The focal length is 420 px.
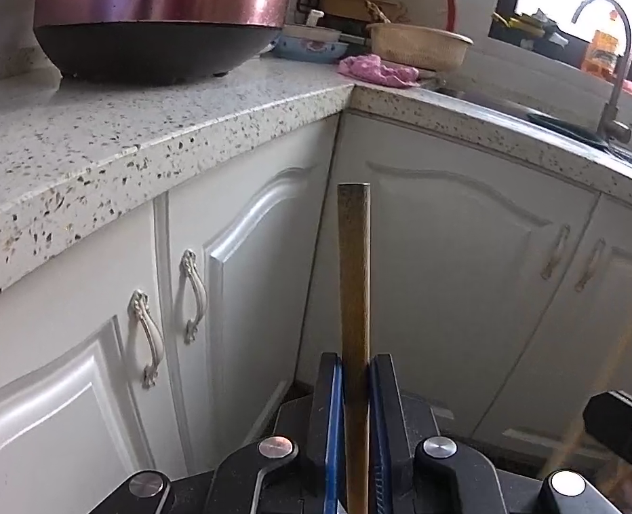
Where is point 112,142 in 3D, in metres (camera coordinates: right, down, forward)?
(-0.131, -0.073, 0.239)

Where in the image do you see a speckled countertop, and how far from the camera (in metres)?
[87, 165], 0.203 metres

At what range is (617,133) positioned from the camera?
0.820m

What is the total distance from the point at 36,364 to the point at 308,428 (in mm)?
226

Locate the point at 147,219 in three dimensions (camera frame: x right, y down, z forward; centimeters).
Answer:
(-12.8, -2.8, 29.8)

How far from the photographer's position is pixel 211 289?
44.7cm

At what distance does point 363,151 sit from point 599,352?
607mm

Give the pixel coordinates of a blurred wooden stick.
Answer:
(622, 341)

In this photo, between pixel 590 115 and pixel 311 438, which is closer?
pixel 311 438

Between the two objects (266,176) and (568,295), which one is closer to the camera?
(266,176)

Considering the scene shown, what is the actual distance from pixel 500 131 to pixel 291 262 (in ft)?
1.309

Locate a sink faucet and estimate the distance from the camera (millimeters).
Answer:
(611,116), 830 millimeters

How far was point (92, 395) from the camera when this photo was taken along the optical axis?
0.936ft

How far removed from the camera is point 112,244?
0.876ft

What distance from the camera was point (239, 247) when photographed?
1.583 feet

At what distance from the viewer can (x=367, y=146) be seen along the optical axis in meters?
0.684

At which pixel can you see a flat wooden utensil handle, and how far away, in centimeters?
(354,301), 11.4 centimeters

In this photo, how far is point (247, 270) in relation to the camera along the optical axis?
529 millimetres

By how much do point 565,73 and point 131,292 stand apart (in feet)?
3.864

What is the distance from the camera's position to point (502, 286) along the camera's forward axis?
27.78 inches

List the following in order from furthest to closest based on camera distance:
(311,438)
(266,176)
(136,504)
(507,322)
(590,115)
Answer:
(590,115) > (507,322) > (266,176) > (311,438) > (136,504)
